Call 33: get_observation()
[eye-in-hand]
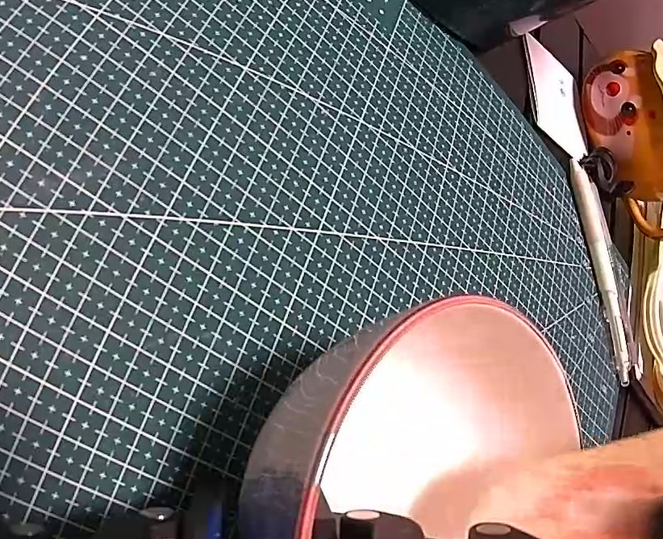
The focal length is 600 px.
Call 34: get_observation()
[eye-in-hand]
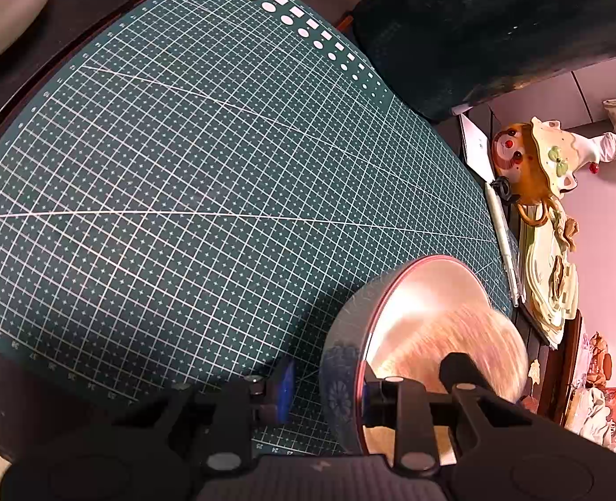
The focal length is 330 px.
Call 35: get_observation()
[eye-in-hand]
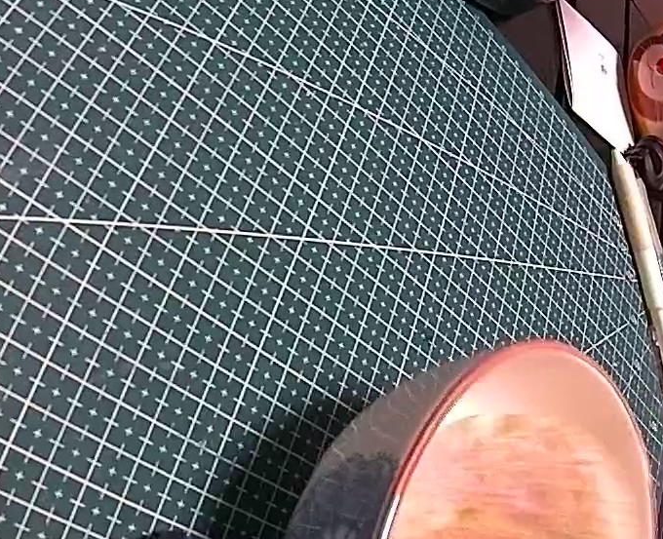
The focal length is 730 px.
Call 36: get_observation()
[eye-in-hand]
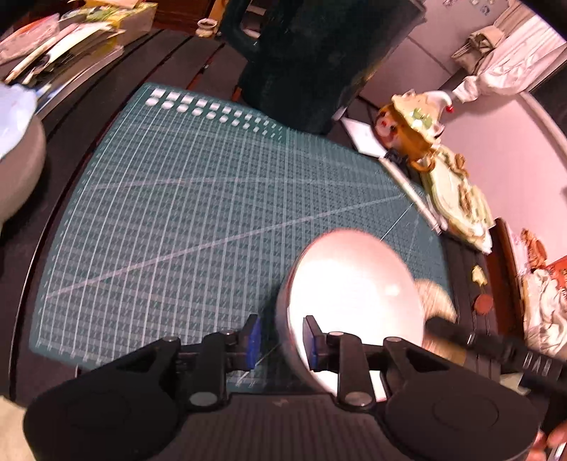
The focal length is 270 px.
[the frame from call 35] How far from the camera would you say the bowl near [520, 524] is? 16.8 cm
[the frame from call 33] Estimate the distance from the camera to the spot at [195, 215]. 16.6 cm
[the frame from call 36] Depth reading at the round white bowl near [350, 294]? 16.2 cm
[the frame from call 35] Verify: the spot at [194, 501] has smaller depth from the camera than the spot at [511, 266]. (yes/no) yes
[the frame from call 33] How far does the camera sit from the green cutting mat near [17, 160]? 13.3 cm
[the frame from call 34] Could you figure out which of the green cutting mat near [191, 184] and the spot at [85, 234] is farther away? the green cutting mat near [191, 184]
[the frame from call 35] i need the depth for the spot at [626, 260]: 34.4 cm
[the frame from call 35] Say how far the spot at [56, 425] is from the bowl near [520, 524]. 11.3 cm
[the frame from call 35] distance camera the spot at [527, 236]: 28.2 cm
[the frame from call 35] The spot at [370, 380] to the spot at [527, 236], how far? 10.9 cm
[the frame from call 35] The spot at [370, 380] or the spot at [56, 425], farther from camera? the spot at [370, 380]
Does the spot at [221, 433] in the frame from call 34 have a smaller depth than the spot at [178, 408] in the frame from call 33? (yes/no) yes
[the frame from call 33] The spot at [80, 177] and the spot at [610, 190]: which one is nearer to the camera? the spot at [80, 177]
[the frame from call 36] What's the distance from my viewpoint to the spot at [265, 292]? 20.4 cm
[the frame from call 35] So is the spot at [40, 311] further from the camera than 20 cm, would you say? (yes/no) no
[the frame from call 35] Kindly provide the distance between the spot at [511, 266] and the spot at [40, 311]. 17.9 cm
